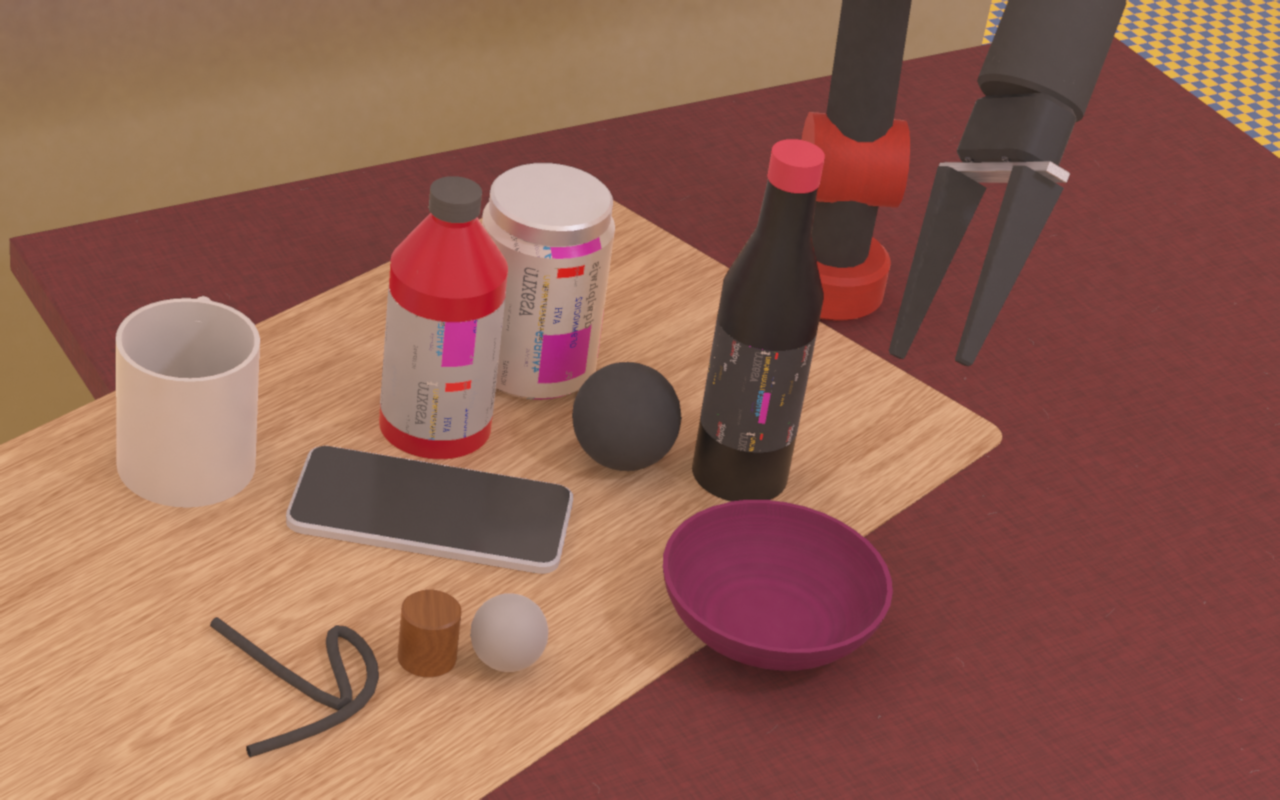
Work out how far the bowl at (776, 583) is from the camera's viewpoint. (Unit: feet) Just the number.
4.8
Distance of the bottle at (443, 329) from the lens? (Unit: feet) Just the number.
4.8
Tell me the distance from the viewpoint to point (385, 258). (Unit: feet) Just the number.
5.5
